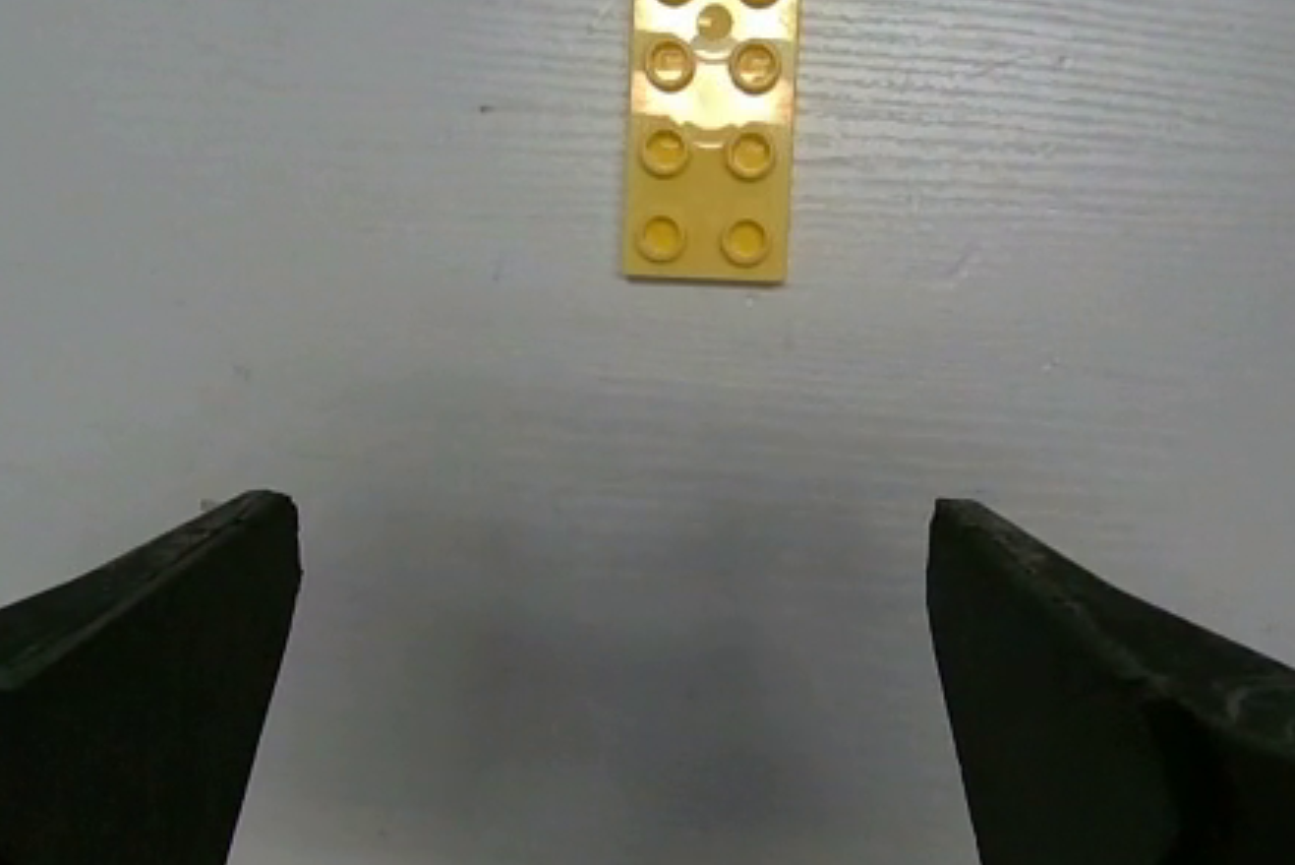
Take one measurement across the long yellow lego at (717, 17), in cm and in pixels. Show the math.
Physical size ~ 3.1 cm
Edges: (634, 14), (796, 21)
Apparent size = sqrt((796 - 634)**2 + (21 - 14)**2) = 162 px
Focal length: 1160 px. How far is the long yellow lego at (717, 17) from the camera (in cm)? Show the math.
Distance = focal length * physical size / apparent size = 1160 * 3.1 / 162 = 22.2 cm
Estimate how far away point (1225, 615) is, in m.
0.230
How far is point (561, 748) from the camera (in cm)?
24.5
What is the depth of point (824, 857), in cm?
24.3
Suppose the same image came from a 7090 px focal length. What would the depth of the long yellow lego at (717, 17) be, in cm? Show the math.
Distance = focal length * physical size / apparent size = 7090 * 3.1 / 162 = 135.7 cm
